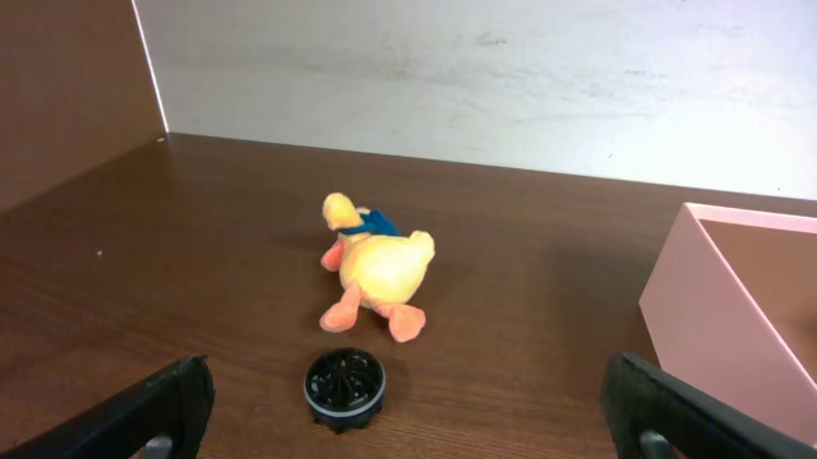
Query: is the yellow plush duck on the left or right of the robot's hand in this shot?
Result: left
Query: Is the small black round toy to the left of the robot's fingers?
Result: yep
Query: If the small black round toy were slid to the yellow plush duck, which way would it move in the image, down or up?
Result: up
